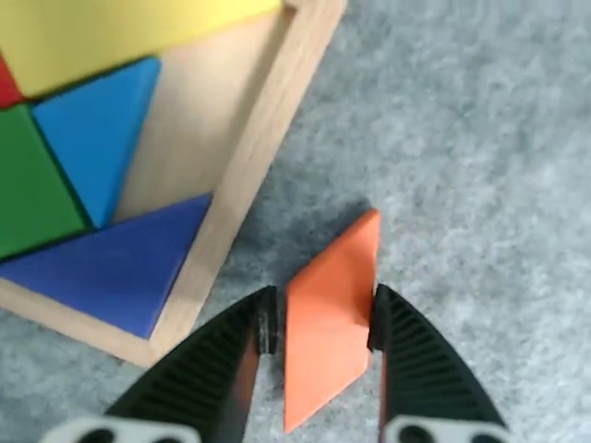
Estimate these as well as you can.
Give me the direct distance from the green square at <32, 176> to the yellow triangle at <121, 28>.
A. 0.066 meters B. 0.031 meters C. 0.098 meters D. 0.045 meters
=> D.
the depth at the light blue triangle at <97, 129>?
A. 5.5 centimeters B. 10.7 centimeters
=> B.
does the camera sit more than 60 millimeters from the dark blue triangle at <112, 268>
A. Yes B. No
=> A.
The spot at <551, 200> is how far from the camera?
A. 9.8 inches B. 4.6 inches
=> B.
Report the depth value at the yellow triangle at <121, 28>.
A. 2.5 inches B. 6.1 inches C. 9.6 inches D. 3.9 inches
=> D.
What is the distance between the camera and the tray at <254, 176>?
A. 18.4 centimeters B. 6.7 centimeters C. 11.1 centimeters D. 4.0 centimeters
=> C.
